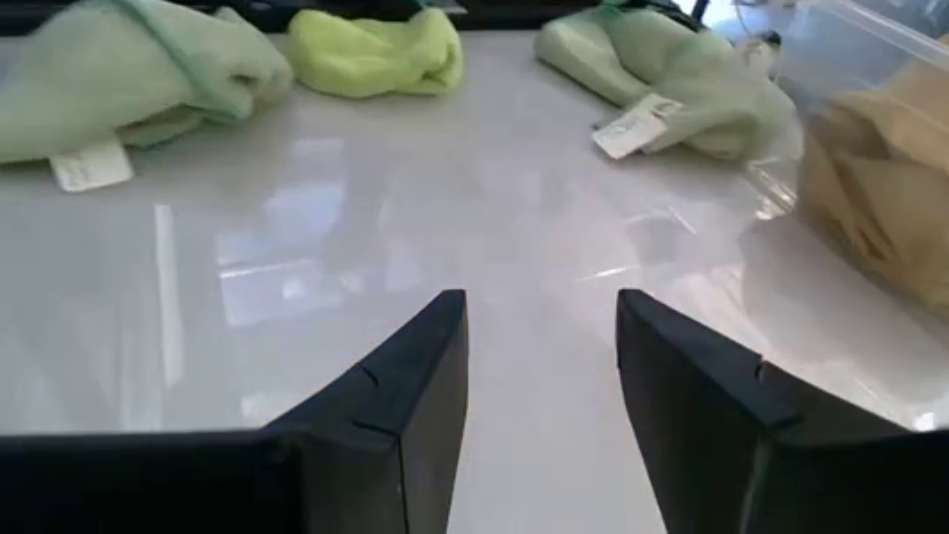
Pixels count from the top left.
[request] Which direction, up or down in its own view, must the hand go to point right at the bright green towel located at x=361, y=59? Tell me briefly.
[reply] Up from the camera's view.
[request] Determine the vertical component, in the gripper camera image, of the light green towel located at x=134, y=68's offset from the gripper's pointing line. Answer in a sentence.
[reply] I'd say 19 mm up.
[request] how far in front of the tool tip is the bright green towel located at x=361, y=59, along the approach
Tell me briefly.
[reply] 351 mm in the pointing direction.
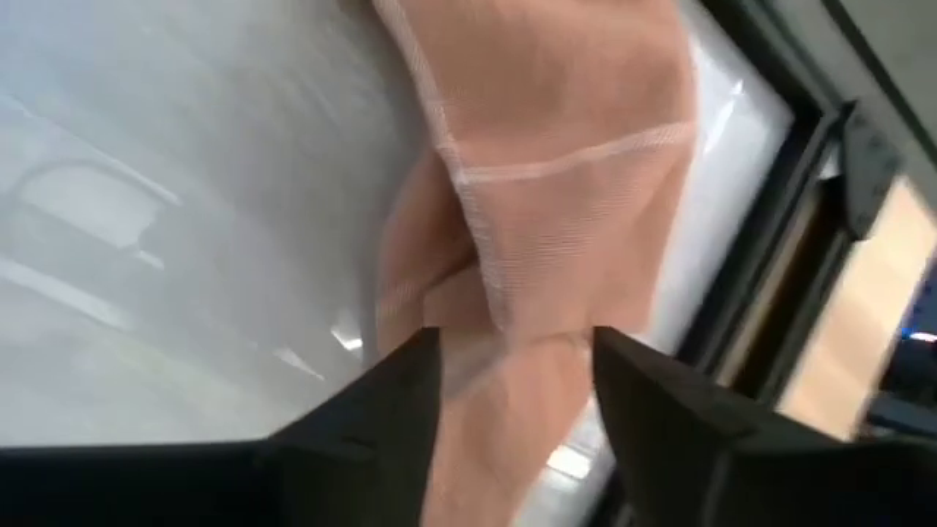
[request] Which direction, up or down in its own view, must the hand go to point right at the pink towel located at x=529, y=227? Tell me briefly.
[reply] Up from the camera's view.
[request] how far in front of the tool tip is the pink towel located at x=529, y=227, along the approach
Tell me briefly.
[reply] 54 mm in the pointing direction.
